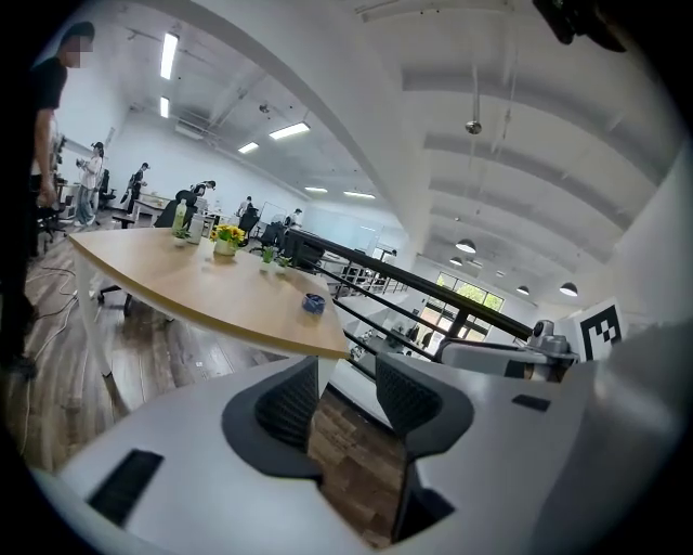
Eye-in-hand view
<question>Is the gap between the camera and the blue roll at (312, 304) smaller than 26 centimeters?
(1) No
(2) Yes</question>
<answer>(1)</answer>
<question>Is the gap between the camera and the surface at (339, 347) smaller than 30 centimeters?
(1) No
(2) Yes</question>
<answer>(1)</answer>
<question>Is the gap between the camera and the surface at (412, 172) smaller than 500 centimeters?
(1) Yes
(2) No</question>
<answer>(1)</answer>
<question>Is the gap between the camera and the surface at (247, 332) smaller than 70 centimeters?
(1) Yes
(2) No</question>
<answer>(1)</answer>
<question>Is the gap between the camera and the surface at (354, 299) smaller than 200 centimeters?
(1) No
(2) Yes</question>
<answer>(1)</answer>
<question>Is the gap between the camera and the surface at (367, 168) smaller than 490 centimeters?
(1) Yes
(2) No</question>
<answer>(1)</answer>
